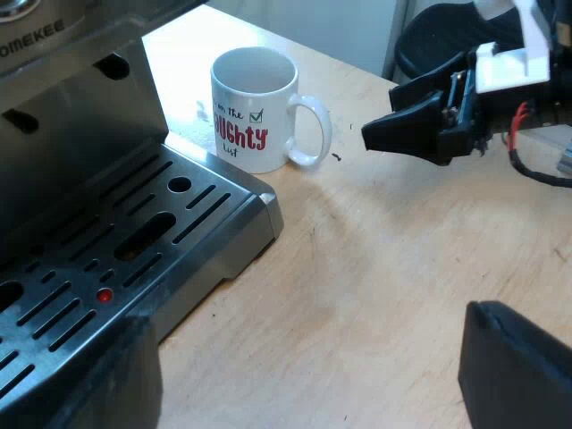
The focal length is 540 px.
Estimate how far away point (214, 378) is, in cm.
39.1
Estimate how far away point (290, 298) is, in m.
0.442
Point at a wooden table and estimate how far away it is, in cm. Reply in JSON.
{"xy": [375, 268], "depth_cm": 46.9}
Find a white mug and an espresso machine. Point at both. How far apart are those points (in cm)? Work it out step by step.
White mug: pixel (255, 107), depth: about 47.5 cm
Espresso machine: pixel (71, 98), depth: about 37.9 cm
Offset in the image plane: about 12.1 cm
Depth offset = 47.5 - 37.9 = 9.6 cm
Distance = sqrt(offset in the image plane^2 + depth offset^2) = sqrt(12.1^2 + 9.6^2) = 15.4 cm
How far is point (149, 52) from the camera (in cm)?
67.4
